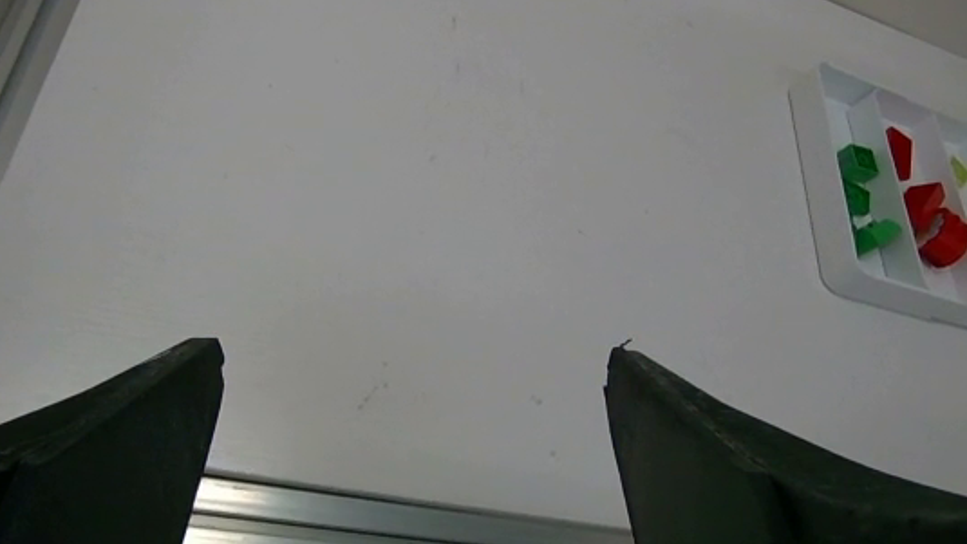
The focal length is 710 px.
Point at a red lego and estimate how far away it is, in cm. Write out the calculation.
Location: (948, 246)
Edges: (935, 267), (959, 218)
Span in the image = √((959 - 935)² + (267 - 218)²) = 55 px
Physical span ≈ 5.6 cm
Distance from the camera = focal length × physical span / span in the image = 710 × 5.6 / 55 = 72.3 cm
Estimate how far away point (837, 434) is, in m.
0.615
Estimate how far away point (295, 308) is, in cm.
49.3
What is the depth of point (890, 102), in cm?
81.3
